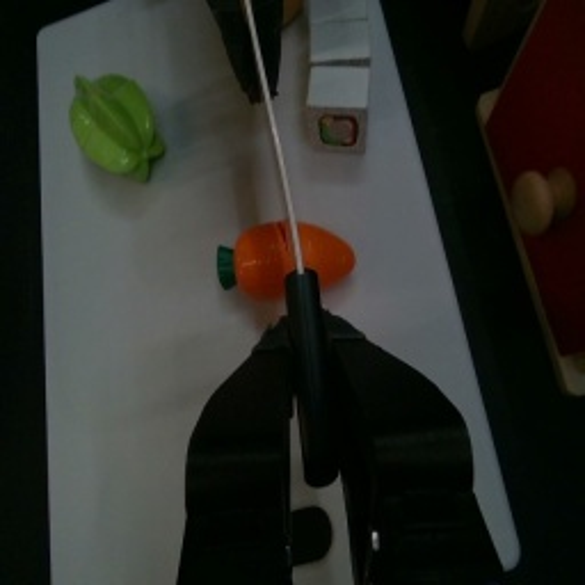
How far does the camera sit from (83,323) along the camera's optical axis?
0.859 ft

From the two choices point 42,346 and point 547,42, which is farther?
point 42,346

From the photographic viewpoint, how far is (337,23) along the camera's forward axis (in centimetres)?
22.7

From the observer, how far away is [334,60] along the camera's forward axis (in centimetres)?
22.2

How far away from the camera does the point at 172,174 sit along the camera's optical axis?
0.276 metres

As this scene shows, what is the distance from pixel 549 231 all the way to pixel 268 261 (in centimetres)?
15.2

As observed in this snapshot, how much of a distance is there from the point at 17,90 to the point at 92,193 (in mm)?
129

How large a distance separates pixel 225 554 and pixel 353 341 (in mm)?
60

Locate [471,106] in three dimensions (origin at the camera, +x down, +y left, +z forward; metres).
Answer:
(-0.097, -0.125, 0.247)

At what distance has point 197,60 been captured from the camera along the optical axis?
0.971 feet

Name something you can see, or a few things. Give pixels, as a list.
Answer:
- carrot [293,257]

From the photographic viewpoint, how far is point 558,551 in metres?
0.187

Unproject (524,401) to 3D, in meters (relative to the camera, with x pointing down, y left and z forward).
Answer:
(0.046, -0.133, 0.204)

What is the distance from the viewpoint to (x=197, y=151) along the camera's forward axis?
277 millimetres

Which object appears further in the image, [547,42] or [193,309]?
[193,309]

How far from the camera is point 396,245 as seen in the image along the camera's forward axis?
23.5 cm

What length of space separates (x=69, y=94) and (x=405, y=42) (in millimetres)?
285

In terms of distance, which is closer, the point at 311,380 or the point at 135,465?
the point at 311,380
